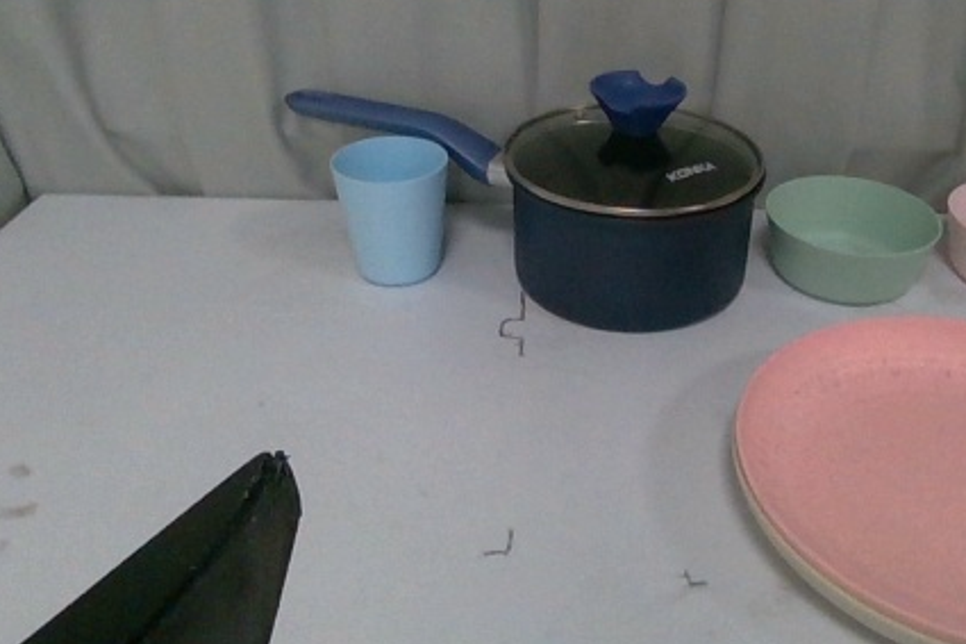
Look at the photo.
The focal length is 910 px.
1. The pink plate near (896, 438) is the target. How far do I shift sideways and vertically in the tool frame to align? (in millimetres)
Shift 167 mm to the right and 247 mm down.
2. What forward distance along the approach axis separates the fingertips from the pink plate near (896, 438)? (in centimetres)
Roughly 29 cm ahead of the tips.
